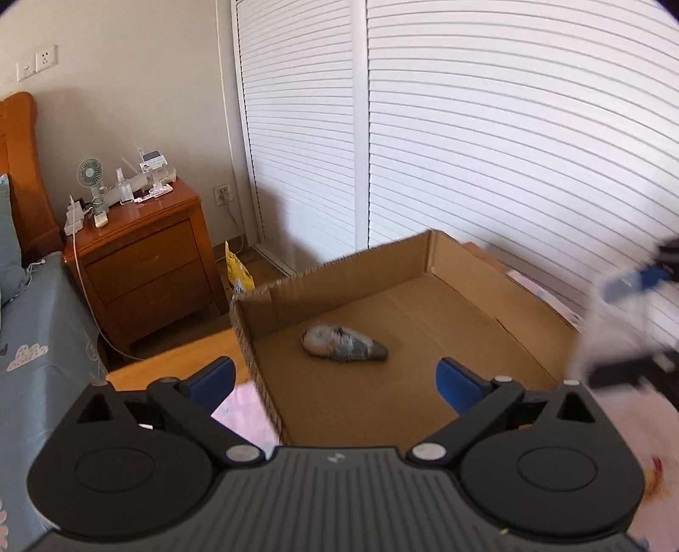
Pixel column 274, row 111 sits 97cm from the camera.
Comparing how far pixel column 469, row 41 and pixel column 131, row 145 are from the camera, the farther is pixel column 131, row 145.
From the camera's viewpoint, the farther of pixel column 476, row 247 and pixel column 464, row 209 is pixel column 464, row 209.
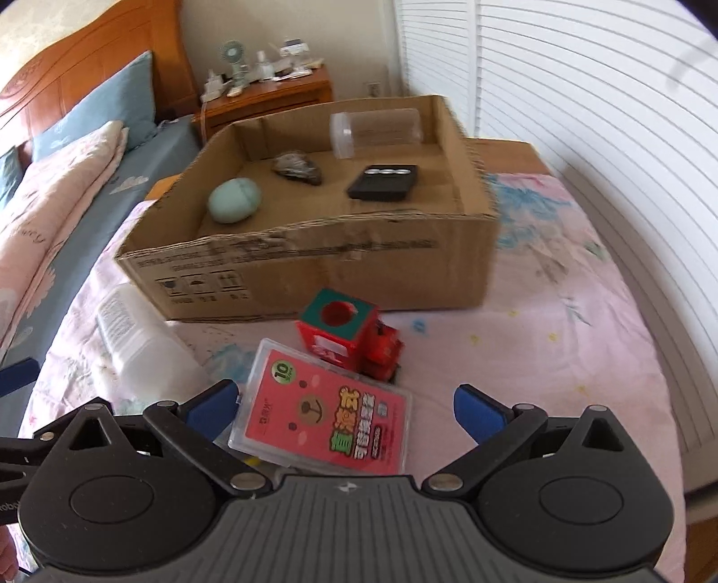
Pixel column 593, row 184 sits 35cm from the camera.
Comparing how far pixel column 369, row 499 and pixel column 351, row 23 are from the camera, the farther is pixel column 351, row 23.
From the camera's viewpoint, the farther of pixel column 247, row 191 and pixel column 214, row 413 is pixel column 247, row 191.
